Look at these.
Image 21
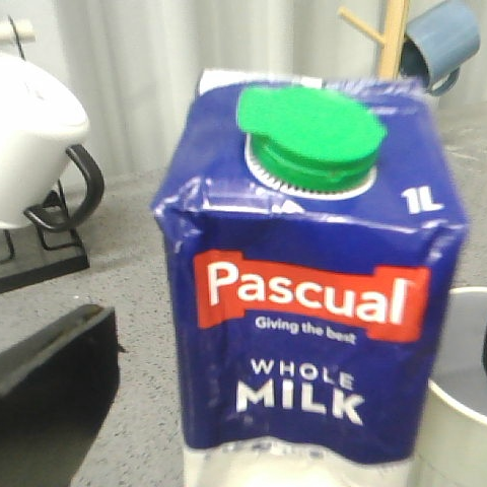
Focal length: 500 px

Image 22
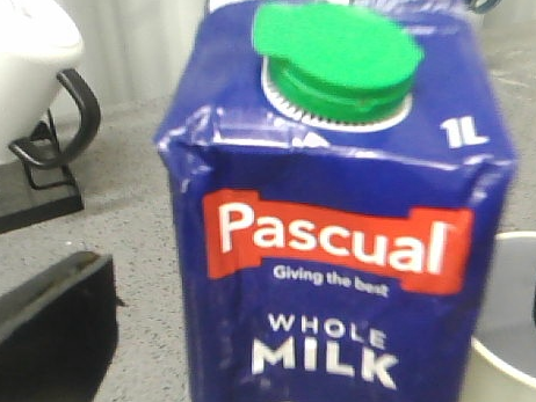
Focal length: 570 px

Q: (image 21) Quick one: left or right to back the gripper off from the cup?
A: Right.
